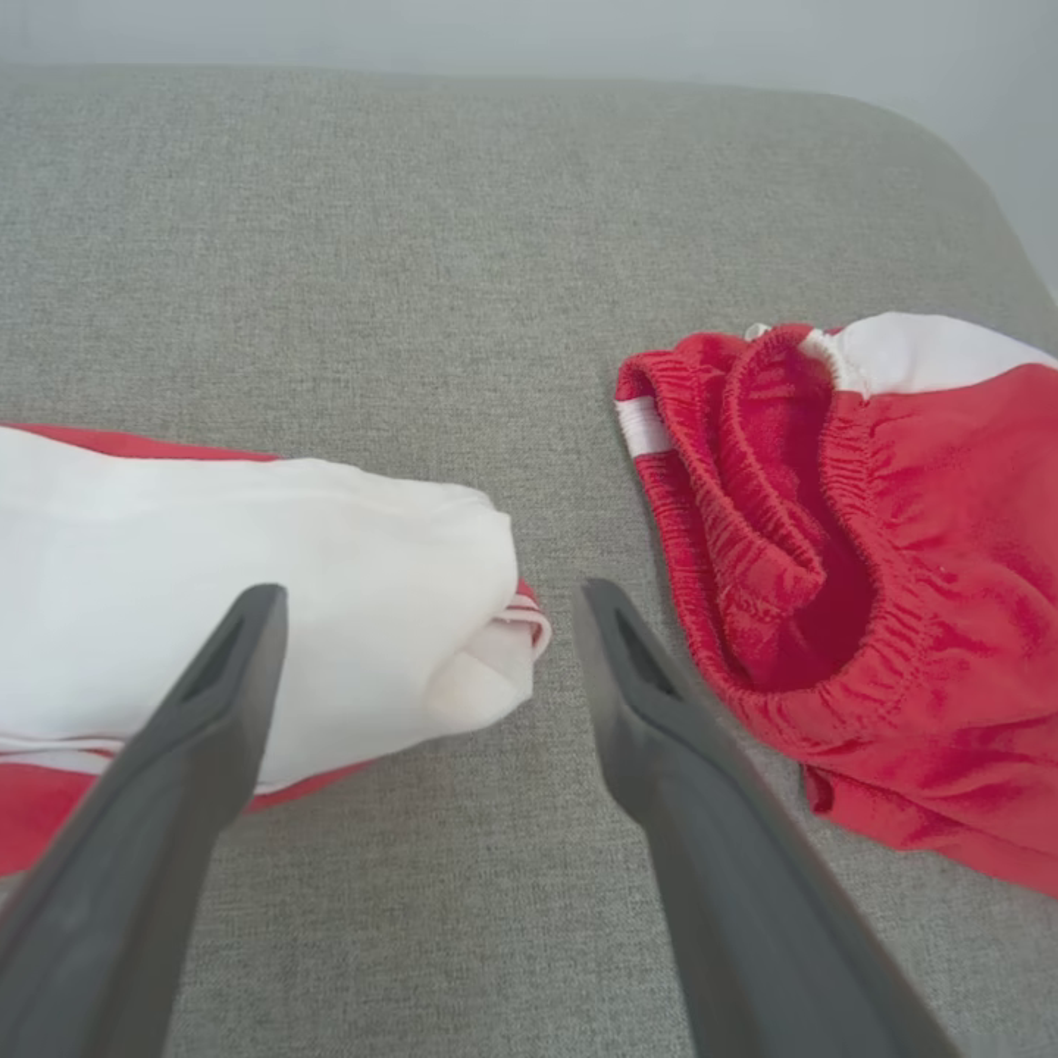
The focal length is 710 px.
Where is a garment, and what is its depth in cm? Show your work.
Location: (907, 490)
Edges: (856, 324), (1024, 884)
Apparent size = sqrt((1024 - 856)^2 + (884 - 324)^2) = 585 px
Real size: about 16.0 cm
Depth = focal length * real size / apparent size = 710 * 16.0 / 585 = 19.4 cm
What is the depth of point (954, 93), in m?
0.462
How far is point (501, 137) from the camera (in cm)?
28.4
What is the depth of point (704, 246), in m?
0.266
